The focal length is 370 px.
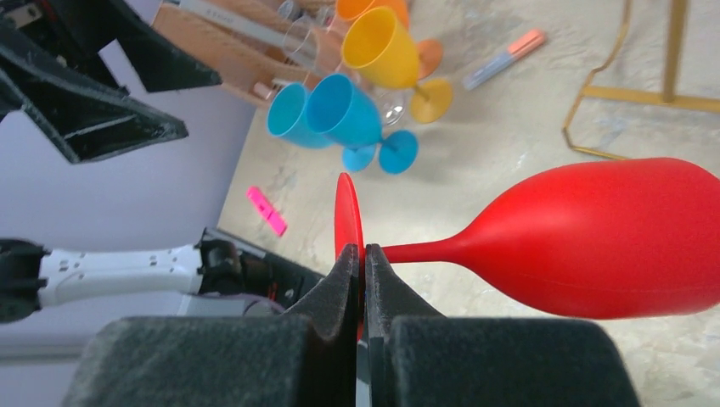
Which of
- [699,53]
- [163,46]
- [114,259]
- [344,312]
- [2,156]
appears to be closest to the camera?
[344,312]

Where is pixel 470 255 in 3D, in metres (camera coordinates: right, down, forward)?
(0.047, 0.021, 0.167)

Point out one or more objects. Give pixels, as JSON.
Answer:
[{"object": "red wine glass", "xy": [611, 238]}]

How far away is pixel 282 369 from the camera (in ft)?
0.103

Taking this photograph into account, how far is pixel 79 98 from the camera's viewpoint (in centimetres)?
24.8

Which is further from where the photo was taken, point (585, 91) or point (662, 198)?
point (585, 91)

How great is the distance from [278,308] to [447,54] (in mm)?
520

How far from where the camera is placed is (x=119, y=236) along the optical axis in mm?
770

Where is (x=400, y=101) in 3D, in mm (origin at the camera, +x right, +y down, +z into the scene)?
(56, -181, 616)

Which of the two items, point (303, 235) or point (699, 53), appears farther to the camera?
point (303, 235)

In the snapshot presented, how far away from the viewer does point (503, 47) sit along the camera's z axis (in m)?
0.519

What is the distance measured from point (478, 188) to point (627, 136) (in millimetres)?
173

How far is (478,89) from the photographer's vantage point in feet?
1.735

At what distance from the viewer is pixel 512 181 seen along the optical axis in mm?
465

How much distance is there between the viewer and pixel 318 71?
20.08 inches

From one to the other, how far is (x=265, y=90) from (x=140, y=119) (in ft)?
1.972

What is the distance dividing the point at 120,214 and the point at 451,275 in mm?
689

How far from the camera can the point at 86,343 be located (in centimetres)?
74.8
